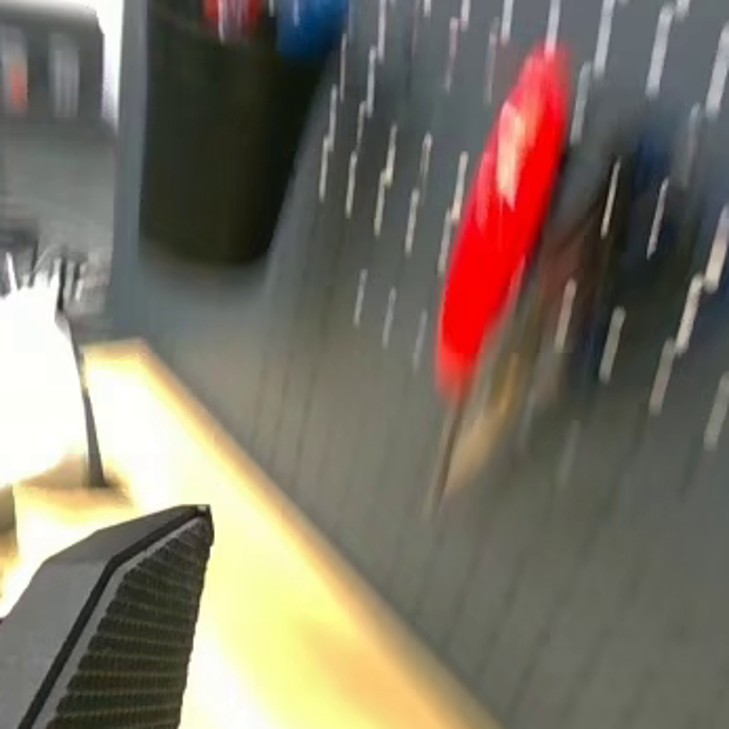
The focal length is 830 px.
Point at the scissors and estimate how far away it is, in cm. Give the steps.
Pixel: (503, 211)
Edges: (451, 265), (519, 286)
Apparent size = √((519 − 451)² + (286 − 265)²) = 71 px
True size ≈ 2.5 cm
Depth = focal length × true size / apparent size = 830 × 2.5 / 71 = 29.2 cm
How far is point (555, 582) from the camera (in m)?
0.34
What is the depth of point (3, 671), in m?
0.07
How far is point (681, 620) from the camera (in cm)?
29.4
